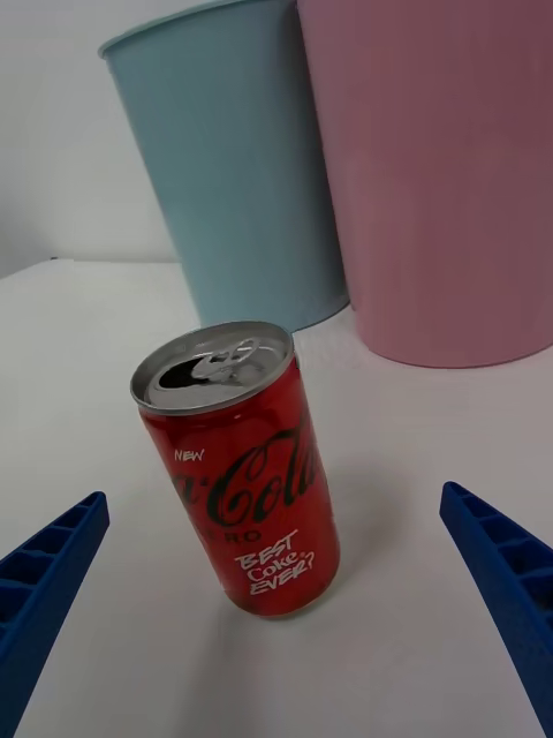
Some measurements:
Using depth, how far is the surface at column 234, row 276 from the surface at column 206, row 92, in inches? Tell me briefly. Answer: About 5.0in, straight-line.
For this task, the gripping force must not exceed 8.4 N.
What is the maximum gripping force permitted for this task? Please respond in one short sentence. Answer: The maximum permitted gripping force is 8.4 N.
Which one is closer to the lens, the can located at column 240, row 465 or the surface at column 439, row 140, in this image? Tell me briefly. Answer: Closer: the can located at column 240, row 465
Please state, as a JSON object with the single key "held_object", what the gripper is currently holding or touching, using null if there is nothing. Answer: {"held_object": null}
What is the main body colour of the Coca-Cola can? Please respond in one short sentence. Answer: The main body of the Coca-Cola can is red.
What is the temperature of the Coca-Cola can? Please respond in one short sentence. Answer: The temperature of the can cannot be determined from the photograph.
